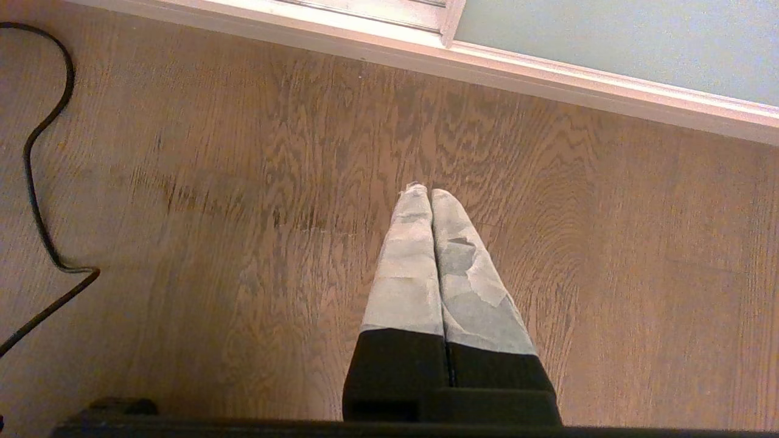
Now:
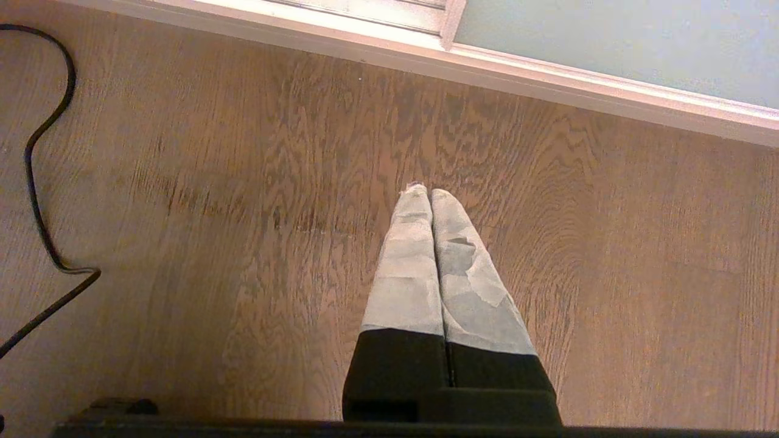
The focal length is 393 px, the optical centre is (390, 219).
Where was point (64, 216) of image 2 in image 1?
[63, 215]
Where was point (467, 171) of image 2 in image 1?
[467, 170]
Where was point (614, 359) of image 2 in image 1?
[615, 358]
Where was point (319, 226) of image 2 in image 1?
[319, 225]
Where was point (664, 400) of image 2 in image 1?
[665, 399]
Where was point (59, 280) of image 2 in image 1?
[58, 279]
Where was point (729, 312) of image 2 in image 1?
[730, 311]
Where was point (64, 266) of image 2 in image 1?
[64, 265]
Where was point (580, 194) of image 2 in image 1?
[581, 192]
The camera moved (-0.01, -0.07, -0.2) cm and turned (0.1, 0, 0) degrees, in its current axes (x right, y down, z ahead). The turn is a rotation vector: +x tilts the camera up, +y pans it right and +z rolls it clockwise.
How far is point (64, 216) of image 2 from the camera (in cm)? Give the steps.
In image 1: (63, 215)
Lens distortion: small
With the camera's turn undone = (63, 215) rotated by (-0.1, 0, 0) degrees = (63, 216)
Disparity in x = 63 - 64 = -1 px, too small to triangulate
Depth by eye: about 57.7 cm
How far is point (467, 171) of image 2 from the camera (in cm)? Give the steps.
In image 1: (467, 170)
Lens distortion: small
With the camera's turn undone = (467, 170) rotated by (-0.1, 0, 0) degrees = (467, 171)
Disparity in x = 467 - 467 = 0 px, too small to triangulate
Depth by eye: about 60.7 cm
